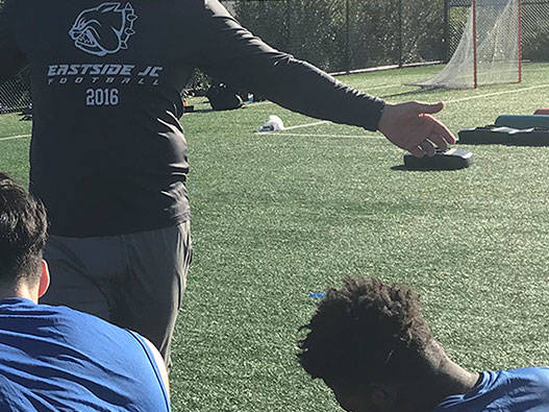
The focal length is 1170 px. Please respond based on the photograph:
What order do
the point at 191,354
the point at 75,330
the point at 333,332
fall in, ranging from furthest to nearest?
the point at 191,354 → the point at 333,332 → the point at 75,330

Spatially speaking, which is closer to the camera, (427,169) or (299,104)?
(299,104)

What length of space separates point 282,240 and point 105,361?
709 centimetres

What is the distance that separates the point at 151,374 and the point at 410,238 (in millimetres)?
7169

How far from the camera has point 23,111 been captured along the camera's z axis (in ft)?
67.9

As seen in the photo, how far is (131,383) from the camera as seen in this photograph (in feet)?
6.93

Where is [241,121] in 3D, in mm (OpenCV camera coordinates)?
(-533, -1345, 18637)

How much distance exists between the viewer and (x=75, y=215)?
12.2 ft

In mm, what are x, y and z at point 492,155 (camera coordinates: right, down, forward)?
(2499, -583, 13921)

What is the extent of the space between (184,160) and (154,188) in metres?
0.23

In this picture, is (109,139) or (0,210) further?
(109,139)

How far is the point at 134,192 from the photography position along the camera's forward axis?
3752 mm

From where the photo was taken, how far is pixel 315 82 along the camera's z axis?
3.80m

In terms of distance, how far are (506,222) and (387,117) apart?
6416mm

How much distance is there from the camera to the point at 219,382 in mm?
5746

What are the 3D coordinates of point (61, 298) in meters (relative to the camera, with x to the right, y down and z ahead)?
(-0.69, 0.30, 3.75)

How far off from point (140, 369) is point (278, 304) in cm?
509

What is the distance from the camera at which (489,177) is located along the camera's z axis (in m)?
12.3

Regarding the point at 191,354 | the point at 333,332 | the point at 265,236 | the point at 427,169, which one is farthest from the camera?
the point at 427,169

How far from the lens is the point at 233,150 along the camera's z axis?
14878mm

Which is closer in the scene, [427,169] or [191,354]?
[191,354]

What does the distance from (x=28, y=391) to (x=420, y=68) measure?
30835mm

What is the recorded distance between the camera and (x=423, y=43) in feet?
113
